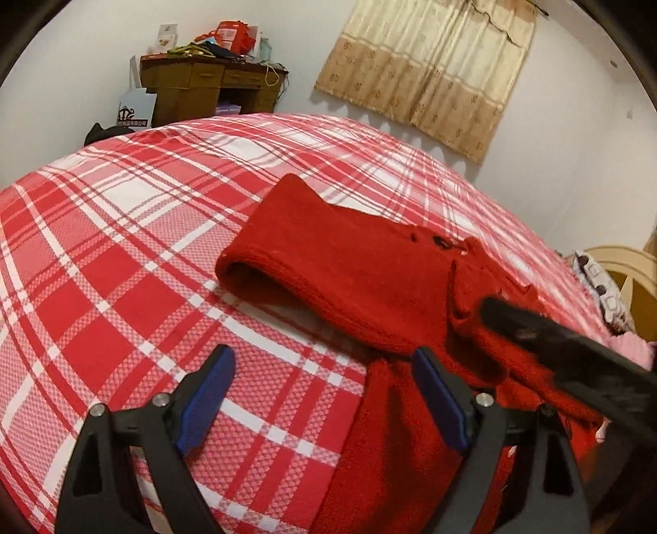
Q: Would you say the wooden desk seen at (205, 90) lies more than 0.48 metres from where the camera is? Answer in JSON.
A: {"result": true}
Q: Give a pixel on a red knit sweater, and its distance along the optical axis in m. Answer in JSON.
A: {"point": [361, 279], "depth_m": 0.160}
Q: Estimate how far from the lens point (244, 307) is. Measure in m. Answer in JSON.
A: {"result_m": 0.136}
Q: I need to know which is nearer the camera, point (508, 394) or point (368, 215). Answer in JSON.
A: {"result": "point (508, 394)"}
